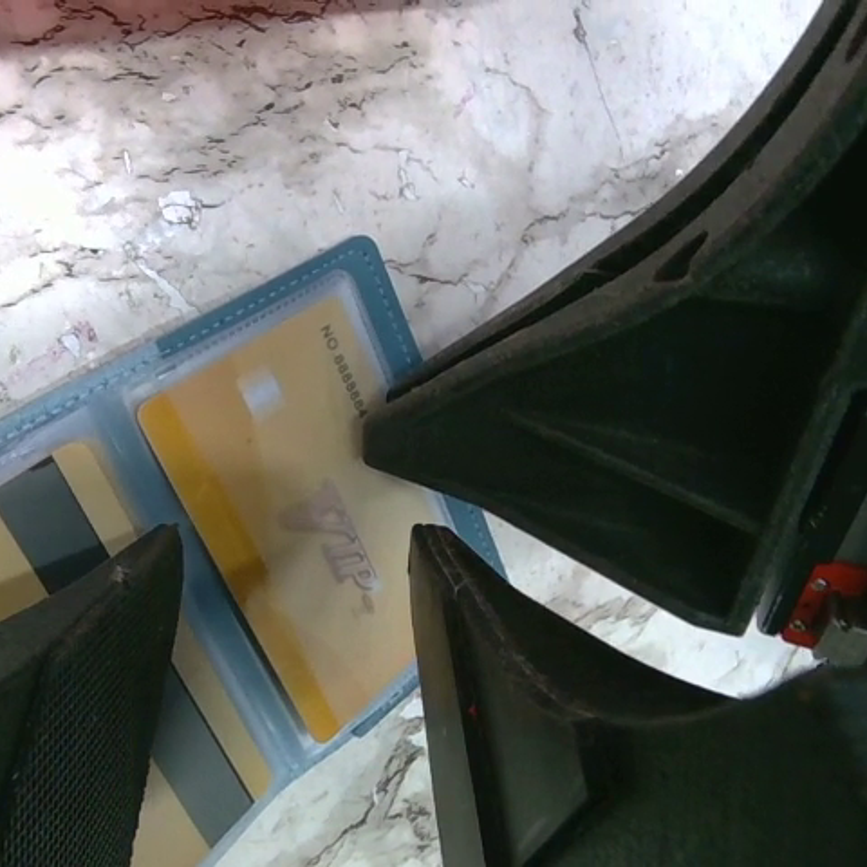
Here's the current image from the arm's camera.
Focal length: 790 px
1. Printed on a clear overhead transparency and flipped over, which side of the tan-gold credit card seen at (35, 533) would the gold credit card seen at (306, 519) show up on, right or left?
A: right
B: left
B: left
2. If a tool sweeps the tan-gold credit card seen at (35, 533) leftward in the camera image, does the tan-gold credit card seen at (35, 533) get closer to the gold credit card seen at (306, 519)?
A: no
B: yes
A: no
